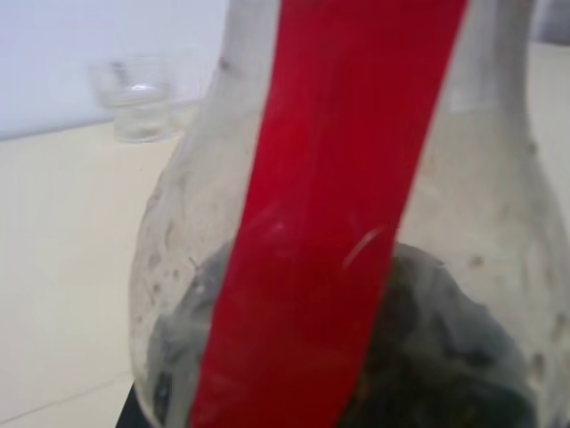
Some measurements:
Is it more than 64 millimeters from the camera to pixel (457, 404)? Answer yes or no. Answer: yes
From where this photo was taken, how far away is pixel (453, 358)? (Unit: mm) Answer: 128 millimeters
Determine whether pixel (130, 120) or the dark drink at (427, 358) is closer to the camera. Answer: the dark drink at (427, 358)
